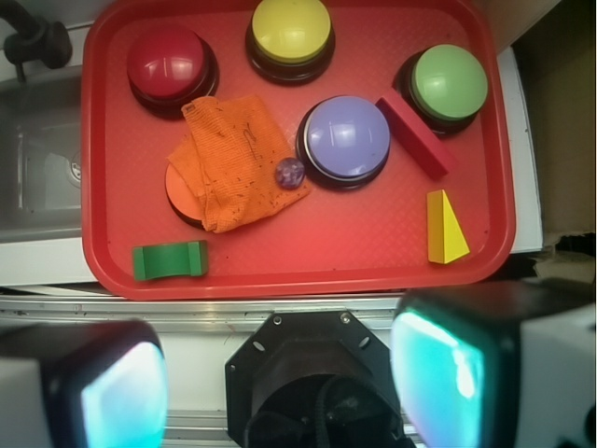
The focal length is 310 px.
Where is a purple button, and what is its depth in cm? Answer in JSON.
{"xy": [345, 139], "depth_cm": 25.7}
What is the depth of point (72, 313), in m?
0.277
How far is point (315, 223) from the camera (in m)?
0.288
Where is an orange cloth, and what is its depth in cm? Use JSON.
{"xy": [234, 159], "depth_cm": 24.2}
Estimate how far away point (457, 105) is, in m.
0.267
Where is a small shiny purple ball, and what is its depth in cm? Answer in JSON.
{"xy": [290, 172], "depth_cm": 25.9}
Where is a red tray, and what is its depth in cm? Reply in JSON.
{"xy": [281, 253], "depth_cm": 28.6}
